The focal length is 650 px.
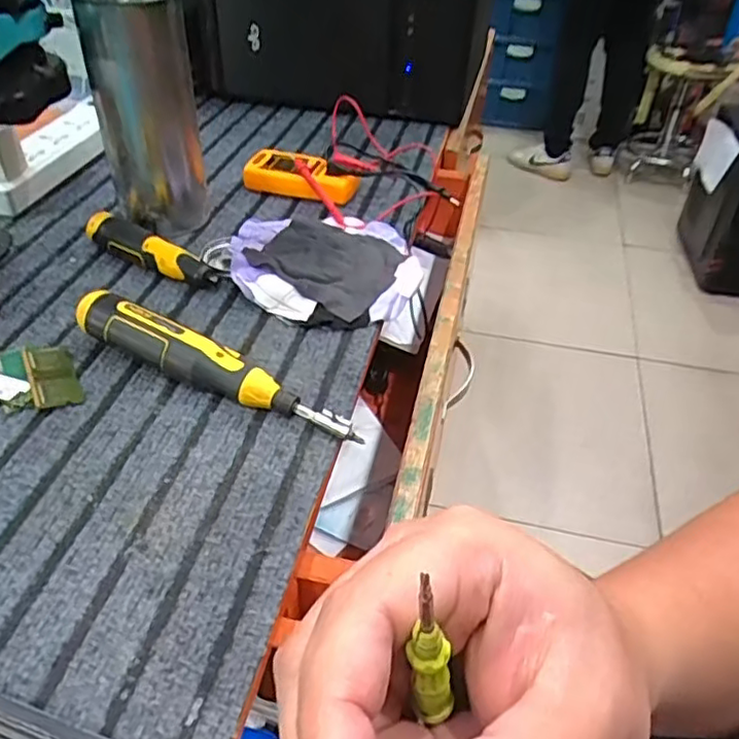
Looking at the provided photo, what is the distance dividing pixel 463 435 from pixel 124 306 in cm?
103.8

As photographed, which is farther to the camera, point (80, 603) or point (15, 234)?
point (15, 234)

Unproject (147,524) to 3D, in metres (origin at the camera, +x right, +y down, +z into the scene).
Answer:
(-0.128, 0.090, 0.378)

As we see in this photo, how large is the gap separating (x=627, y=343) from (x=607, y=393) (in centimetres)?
20.4

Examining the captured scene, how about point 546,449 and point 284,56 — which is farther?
point 546,449

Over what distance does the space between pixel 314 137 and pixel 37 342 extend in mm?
480

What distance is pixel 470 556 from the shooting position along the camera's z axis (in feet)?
0.589

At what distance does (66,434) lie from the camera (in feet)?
1.404

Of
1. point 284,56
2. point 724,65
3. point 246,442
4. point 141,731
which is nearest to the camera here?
point 141,731

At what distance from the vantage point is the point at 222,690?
0.309 metres

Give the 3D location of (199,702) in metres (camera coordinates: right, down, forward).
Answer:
(-0.079, 0.155, 0.304)

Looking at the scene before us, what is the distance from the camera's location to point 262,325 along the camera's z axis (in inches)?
20.68

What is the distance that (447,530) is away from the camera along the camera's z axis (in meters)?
0.184

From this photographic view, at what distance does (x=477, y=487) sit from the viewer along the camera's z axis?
1364 millimetres

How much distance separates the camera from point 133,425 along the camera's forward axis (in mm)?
438

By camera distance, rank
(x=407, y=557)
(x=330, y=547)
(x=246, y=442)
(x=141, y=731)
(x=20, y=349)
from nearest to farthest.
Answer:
(x=407, y=557), (x=141, y=731), (x=246, y=442), (x=20, y=349), (x=330, y=547)

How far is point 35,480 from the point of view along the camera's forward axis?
15.75 inches

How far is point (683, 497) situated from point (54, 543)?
53.80 inches

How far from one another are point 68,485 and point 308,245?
0.296 m

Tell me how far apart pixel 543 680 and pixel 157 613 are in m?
0.233

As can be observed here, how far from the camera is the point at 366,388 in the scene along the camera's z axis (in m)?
0.731

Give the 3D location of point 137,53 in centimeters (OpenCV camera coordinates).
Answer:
(-19.6, -26.7, 55.1)

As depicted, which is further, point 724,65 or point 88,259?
point 724,65
